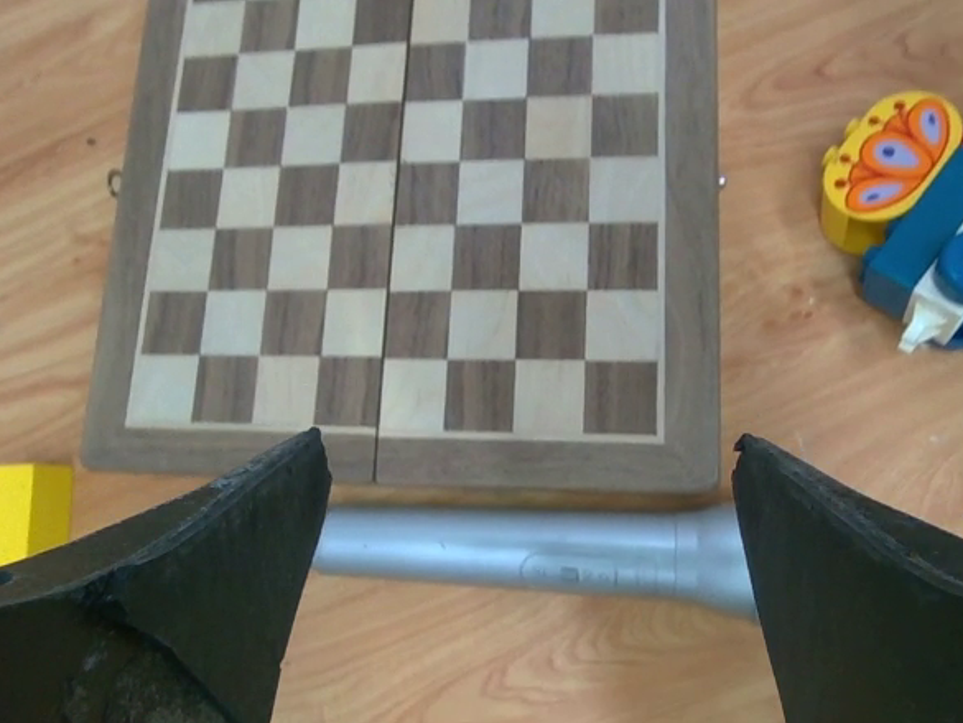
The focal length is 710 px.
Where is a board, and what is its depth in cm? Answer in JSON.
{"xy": [414, 272], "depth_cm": 31.8}
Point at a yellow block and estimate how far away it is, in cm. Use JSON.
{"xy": [27, 514], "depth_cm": 32.2}
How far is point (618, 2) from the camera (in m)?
0.330
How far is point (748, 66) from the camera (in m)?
0.342
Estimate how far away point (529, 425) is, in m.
0.298
